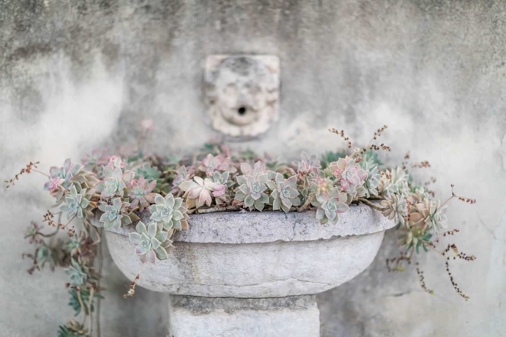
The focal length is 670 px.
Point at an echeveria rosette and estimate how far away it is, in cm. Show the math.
Pixel: (151, 241)
Edge pixels: (135, 228), (167, 253)
Size in the image = √((167 - 135)² + (253 - 228)²) = 41 px
Physical size ≈ 7.8 cm
Distance = focal length · physical size / size in the image = 670 · 7.8 / 41 = 127.5 cm
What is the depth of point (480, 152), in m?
1.727
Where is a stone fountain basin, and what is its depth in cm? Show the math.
Pixel: (257, 253)
Edge pixels: (117, 265), (380, 243)
Size in the image = √((380 - 117)² + (265 - 243)²) = 264 px
Physical size ≈ 53.7 cm
Distance = focal length · physical size / size in the image = 670 · 53.7 / 264 = 136.3 cm
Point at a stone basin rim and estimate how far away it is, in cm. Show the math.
Pixel: (271, 226)
Edge pixels: (97, 224), (392, 222)
Size in the image = √((392 - 97)² + (224 - 222)²) = 295 px
Physical size ≈ 58.2 cm
Distance = focal length · physical size / size in the image = 670 · 58.2 / 295 = 132.2 cm
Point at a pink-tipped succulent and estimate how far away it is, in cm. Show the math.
Pixel: (201, 191)
Edge pixels: (181, 190), (225, 190)
Size in the image = 225 - 181 = 44 px
Physical size ≈ 8.9 cm
Distance = focal length · physical size / size in the image = 670 · 8.9 / 44 = 135.5 cm
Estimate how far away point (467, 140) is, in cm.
173.7
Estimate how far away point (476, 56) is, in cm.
170.9
